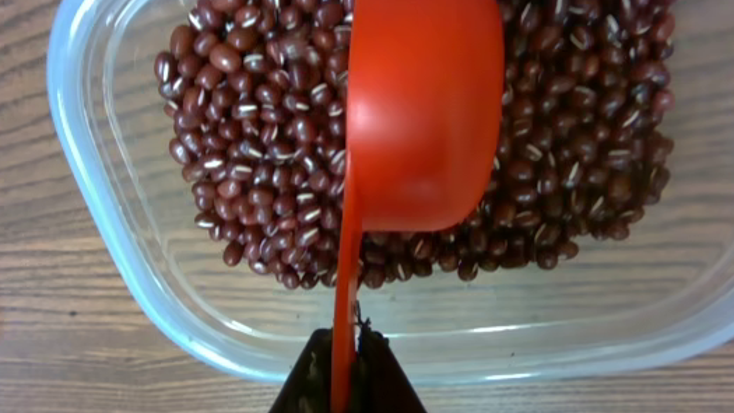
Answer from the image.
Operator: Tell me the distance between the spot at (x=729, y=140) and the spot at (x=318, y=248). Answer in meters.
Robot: Roughly 0.141 m in a straight line.
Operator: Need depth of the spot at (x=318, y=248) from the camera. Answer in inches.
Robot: Its depth is about 5.3 in.
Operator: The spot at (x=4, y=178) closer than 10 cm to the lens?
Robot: No
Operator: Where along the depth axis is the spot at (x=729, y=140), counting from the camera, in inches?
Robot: That's 6.0 in.
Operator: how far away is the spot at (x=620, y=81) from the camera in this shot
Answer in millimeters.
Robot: The spot at (x=620, y=81) sits about 115 mm away.
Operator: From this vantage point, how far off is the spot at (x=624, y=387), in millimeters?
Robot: The depth is 200 mm.
